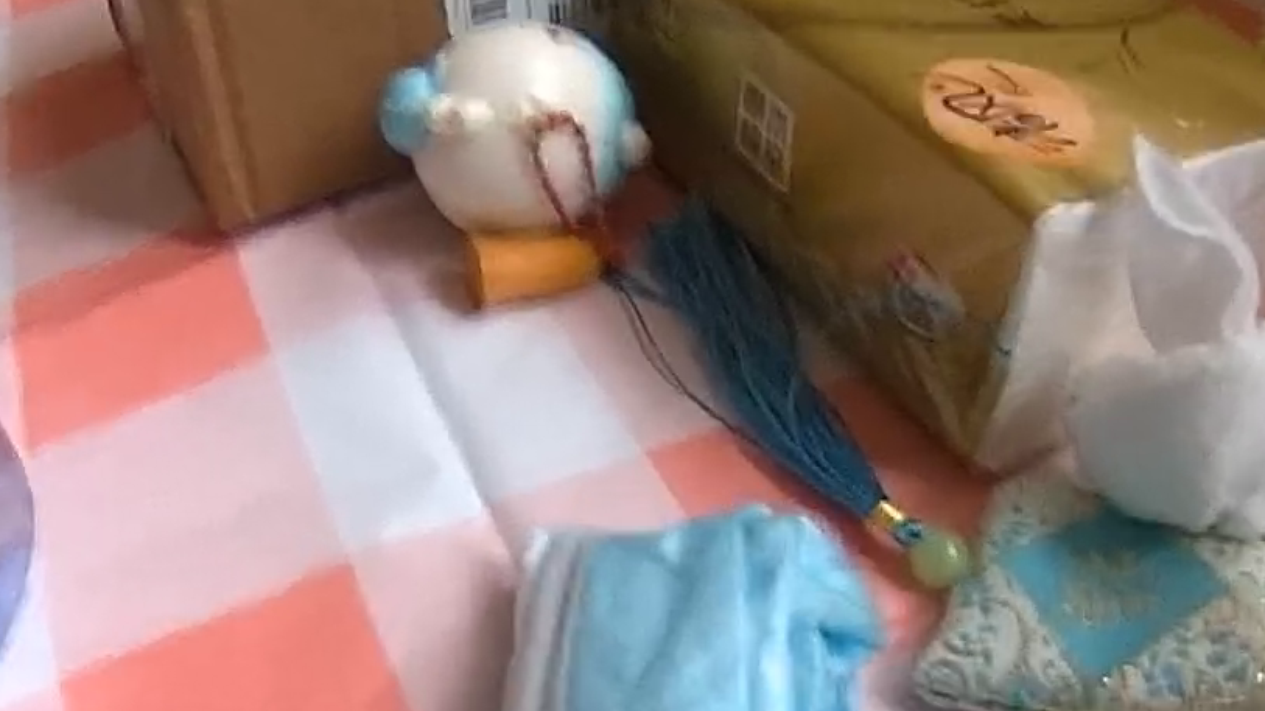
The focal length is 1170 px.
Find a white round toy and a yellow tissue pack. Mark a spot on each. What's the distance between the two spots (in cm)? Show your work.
White round toy: at (517, 148), depth ~ 21.3 cm
Yellow tissue pack: at (942, 70), depth ~ 18.5 cm
Difference in the image plane ~ 7.6 cm
Depth difference = 21.3 - 18.5 = 2.8 cm
Distance = sqrt(difference in the image plane**2 + depth difference**2) = sqrt(7.6**2 + 2.8**2) = 8.1 cm
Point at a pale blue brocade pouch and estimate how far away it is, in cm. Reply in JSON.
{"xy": [1159, 630], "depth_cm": 16.5}
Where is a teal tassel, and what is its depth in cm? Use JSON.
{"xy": [755, 366], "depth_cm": 22.1}
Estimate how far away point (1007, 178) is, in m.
0.168
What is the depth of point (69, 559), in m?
0.190
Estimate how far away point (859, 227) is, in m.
0.202
